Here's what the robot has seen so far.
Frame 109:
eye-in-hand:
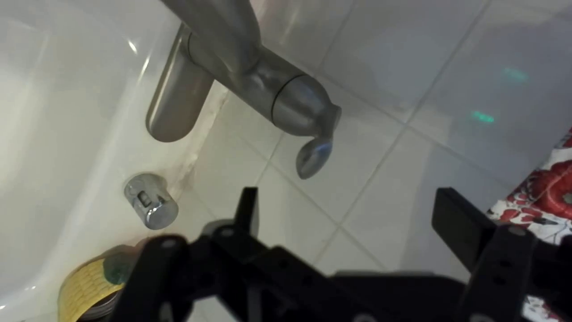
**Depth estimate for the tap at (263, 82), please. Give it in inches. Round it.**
11 inches

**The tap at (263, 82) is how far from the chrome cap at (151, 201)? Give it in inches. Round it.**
8 inches

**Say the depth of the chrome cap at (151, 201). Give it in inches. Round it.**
15 inches

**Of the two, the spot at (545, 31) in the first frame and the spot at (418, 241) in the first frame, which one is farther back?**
the spot at (418, 241) in the first frame

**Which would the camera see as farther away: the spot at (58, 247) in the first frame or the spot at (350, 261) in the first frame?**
the spot at (58, 247) in the first frame

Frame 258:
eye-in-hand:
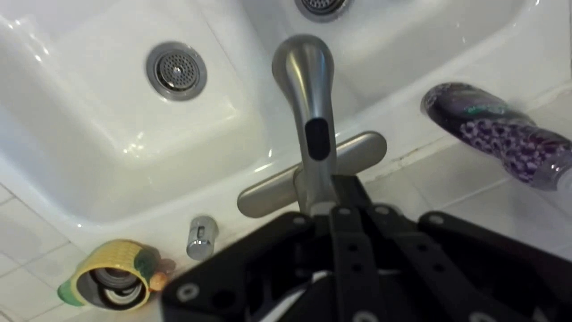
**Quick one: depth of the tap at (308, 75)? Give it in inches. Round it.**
10 inches

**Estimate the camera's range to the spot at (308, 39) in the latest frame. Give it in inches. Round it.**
10 inches

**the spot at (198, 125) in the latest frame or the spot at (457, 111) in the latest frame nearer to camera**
the spot at (457, 111) in the latest frame

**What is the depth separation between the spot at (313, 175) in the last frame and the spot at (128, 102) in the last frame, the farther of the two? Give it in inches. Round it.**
13 inches

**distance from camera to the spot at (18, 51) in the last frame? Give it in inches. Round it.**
22 inches

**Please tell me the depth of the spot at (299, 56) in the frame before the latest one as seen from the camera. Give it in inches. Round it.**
14 inches

